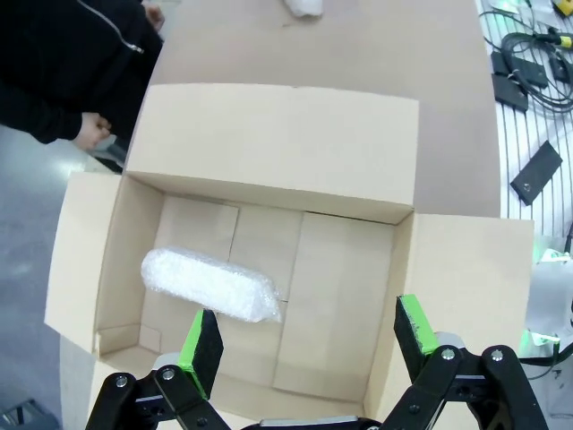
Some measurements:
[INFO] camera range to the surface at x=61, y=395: 140 cm
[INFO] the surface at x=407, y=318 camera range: 12 cm
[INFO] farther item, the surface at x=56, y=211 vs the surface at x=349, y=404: the surface at x=56, y=211
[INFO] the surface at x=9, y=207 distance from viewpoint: 171 cm
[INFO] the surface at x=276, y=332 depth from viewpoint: 41 cm
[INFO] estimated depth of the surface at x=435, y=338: 10 cm
